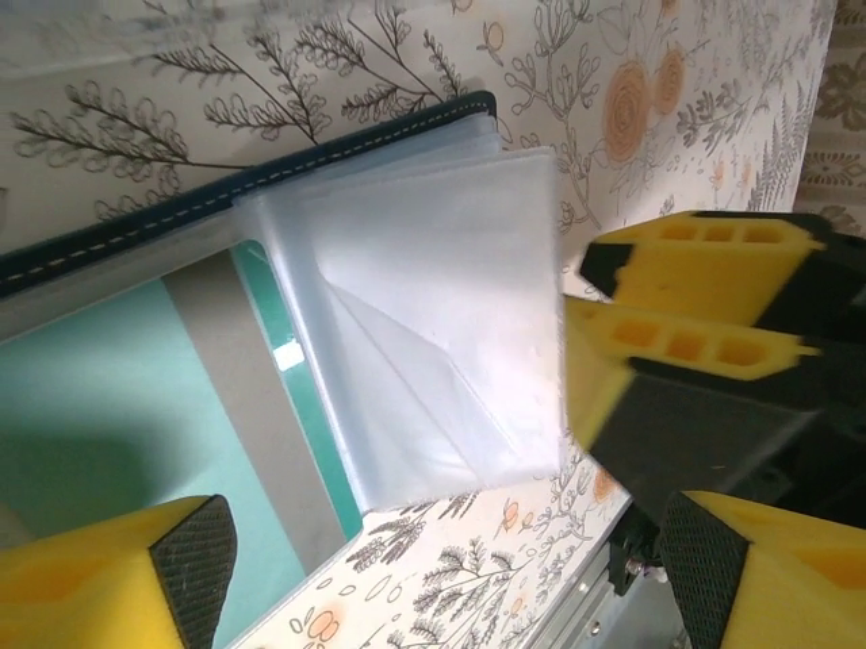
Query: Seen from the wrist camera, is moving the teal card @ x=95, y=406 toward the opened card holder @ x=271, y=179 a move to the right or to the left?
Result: right
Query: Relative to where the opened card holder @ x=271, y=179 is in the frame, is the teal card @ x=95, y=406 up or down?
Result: down
